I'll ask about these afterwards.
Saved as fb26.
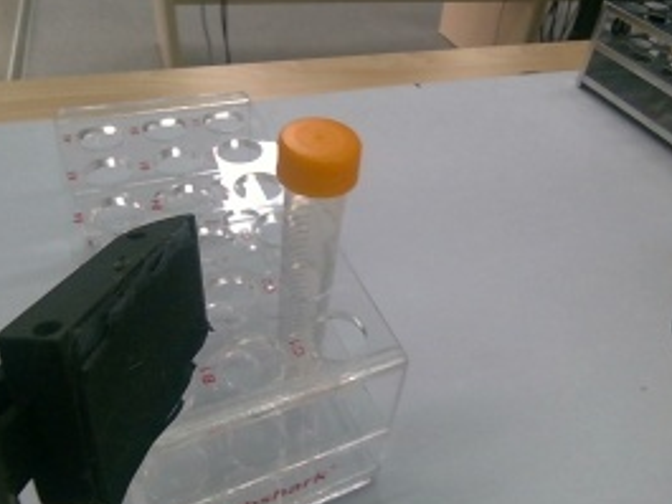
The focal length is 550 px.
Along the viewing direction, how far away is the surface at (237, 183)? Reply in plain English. Roughly 20.6 centimeters from the viewpoint.
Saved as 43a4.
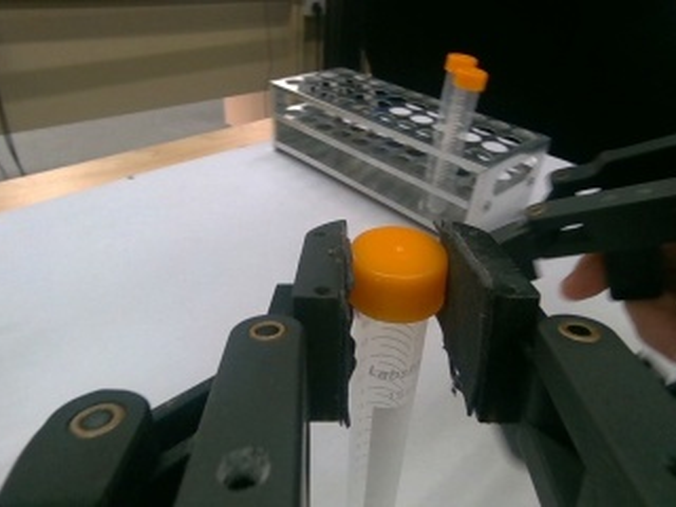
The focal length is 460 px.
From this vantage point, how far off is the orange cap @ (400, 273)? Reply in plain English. Roughly 9.4 centimeters from the viewpoint.
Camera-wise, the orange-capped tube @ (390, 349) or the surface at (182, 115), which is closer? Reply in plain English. The orange-capped tube @ (390, 349).
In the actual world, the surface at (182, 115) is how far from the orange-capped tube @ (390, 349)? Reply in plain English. About 255.8 centimeters.
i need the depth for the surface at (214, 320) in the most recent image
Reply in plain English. Close to 28.3 centimeters.
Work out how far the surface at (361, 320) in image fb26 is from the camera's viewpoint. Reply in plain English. Maybe 16.0 centimeters.
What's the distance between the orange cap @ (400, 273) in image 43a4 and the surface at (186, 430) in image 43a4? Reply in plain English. About 4.9 centimeters.
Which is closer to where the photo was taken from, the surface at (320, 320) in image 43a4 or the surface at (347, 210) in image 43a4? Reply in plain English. The surface at (320, 320) in image 43a4, it seems.
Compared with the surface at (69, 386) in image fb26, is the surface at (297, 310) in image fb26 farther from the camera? yep
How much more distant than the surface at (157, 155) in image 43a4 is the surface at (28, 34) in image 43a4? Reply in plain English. Roughly 73.4 centimeters.
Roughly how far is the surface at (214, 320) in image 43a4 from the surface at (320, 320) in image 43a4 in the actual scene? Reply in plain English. approx 22.1 centimeters
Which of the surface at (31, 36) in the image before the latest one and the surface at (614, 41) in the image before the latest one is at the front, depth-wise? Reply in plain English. The surface at (614, 41) in the image before the latest one is the nearer one.
